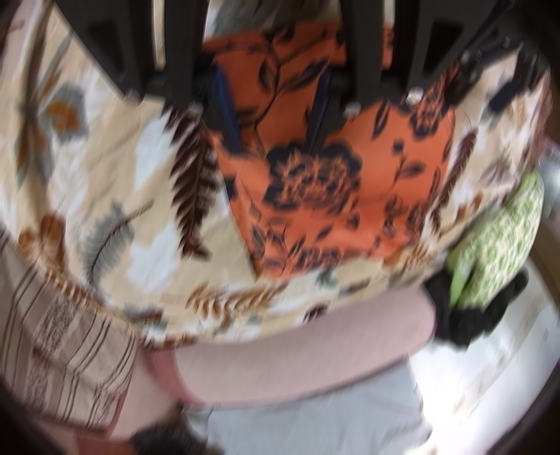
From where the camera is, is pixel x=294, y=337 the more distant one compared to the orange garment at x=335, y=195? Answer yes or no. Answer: Yes.
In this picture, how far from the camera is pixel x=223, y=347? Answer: Approximately 37.5 cm.
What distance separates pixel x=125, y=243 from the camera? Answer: Approximately 21.5 cm.
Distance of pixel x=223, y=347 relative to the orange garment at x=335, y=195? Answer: Approximately 39.8 cm.
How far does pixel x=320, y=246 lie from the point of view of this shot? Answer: Approximately 23.1 cm.
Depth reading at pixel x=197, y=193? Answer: Approximately 20.3 cm.
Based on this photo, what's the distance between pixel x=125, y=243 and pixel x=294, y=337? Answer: Approximately 35.6 cm.
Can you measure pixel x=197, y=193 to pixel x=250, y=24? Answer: Approximately 16.1 cm.
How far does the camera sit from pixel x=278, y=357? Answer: Approximately 36.4 cm.
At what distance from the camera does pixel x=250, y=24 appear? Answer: Approximately 11.9 cm.
